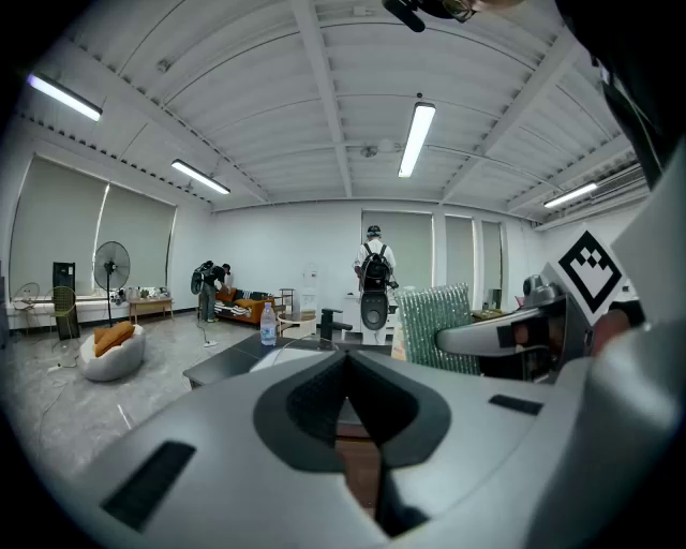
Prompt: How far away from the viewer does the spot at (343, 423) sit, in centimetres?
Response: 30.4

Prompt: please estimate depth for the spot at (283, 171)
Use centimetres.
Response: 238.8

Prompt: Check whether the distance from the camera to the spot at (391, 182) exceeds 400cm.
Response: no

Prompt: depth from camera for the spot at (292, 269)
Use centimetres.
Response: 320.6

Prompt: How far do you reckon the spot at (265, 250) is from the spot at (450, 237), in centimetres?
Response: 394.5

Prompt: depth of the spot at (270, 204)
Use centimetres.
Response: 326.4

